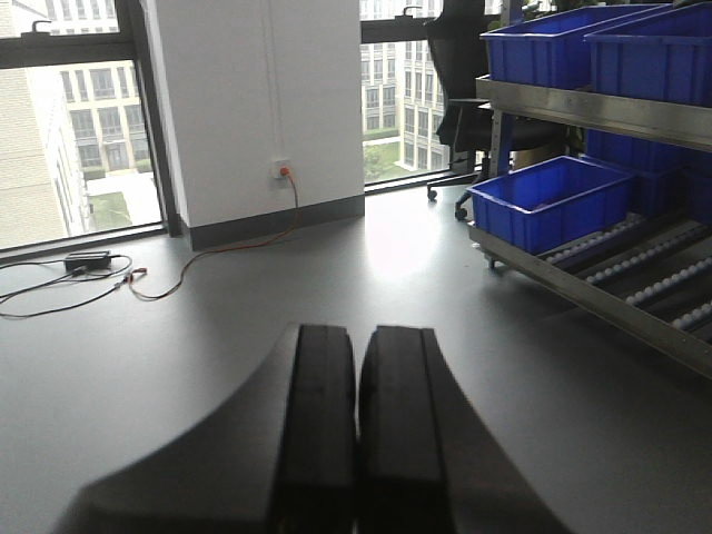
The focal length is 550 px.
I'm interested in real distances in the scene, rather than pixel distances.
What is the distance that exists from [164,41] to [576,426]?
6.468ft

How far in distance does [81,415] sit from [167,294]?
674mm

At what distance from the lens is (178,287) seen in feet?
7.040

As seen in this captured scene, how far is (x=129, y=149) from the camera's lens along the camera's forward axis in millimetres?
2560

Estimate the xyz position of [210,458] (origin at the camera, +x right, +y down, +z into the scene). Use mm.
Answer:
(-18, 28, 73)

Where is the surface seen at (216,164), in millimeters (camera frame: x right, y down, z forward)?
(-561, -354, 2416)

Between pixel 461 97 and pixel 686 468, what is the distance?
1.837m

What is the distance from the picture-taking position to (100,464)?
51.94 inches

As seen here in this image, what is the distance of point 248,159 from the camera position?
246.7 cm

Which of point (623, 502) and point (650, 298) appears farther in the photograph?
point (650, 298)

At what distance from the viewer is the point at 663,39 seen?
1284mm

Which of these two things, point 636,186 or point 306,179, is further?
point 306,179

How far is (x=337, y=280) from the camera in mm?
2131

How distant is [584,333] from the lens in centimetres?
173.2

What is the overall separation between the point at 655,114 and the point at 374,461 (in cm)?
155.9

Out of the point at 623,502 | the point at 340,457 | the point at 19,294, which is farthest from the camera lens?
the point at 19,294

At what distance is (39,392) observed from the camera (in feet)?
5.201
